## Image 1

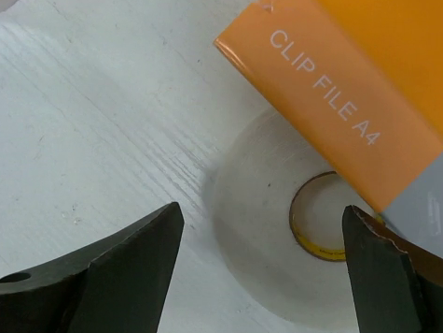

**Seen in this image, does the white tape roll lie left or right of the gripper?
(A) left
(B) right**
(B)

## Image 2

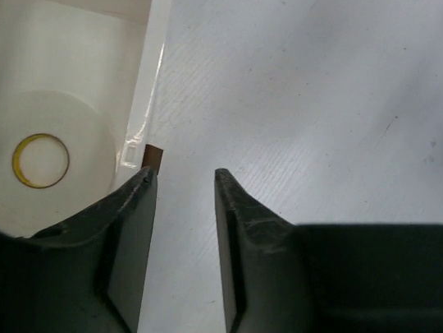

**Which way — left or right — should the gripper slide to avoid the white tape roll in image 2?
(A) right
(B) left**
(A)

